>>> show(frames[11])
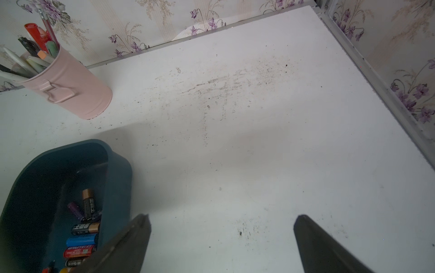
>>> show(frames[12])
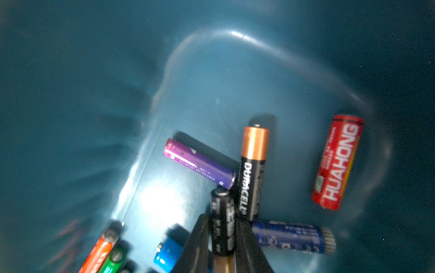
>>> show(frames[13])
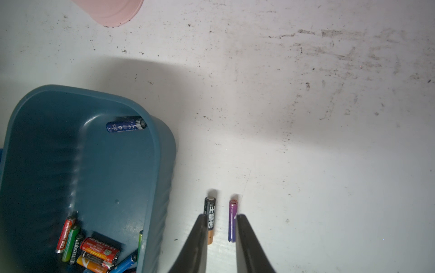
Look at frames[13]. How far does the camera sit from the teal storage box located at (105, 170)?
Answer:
8.1 in
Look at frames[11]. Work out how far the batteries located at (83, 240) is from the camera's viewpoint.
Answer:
9.1 in
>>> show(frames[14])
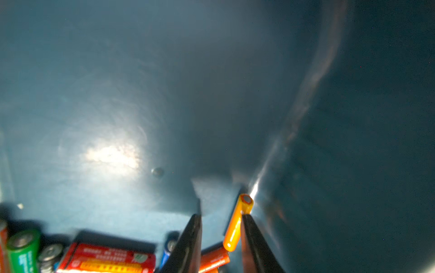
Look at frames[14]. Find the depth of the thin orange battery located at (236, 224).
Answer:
4.0 in
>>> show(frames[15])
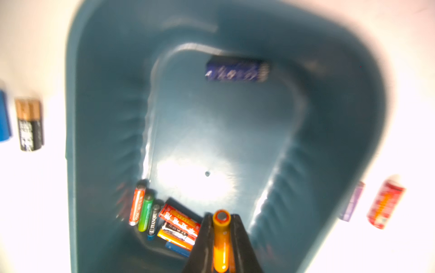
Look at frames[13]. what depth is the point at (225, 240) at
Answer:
7.4 in
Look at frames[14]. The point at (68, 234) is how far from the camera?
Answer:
3.2 in
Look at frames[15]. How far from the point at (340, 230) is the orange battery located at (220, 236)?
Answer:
7.0 in
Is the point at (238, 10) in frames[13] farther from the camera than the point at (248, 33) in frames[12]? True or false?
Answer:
true
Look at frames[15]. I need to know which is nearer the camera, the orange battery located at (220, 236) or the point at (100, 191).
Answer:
the orange battery located at (220, 236)
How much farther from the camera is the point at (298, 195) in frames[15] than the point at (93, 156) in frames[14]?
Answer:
2.0 in
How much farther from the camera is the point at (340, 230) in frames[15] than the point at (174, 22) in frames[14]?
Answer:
4.8 in
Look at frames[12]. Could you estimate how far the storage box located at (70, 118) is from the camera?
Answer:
2.2 in
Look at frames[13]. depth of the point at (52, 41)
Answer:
8.8 in
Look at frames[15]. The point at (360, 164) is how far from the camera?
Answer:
3.3 in
